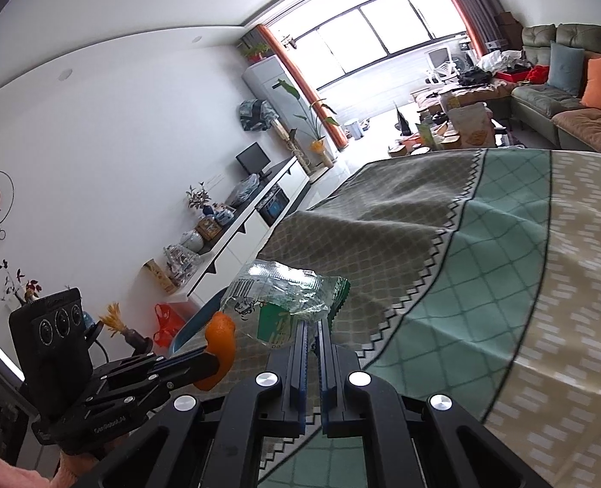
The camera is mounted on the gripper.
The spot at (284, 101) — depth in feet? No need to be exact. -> 10 ft, roughly.
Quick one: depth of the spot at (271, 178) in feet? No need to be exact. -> The spot at (271, 178) sits about 8 ft away.
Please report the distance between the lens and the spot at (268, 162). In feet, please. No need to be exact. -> 10 ft.
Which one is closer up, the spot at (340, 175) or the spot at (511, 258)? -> The spot at (511, 258) is the nearer one.
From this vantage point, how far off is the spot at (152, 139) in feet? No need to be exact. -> Roughly 6 ft.
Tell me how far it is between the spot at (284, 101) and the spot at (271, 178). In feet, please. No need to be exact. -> That's roughly 4 ft.
